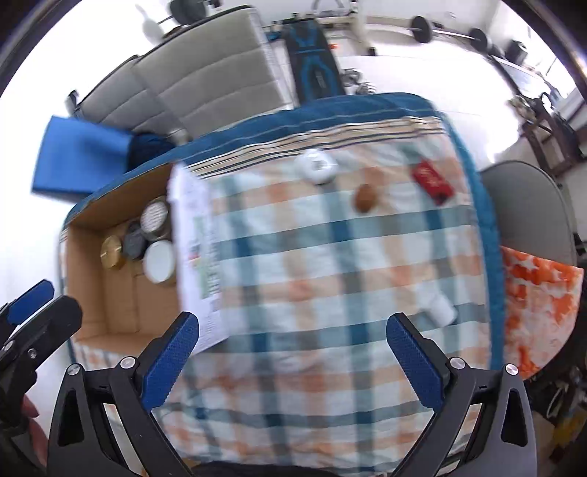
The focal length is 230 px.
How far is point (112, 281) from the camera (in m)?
0.365
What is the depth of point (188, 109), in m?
0.587
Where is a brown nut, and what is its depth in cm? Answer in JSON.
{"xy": [365, 196], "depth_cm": 28.6}
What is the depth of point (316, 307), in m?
0.298
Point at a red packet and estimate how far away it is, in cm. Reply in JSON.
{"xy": [425, 174], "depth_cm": 26.6}
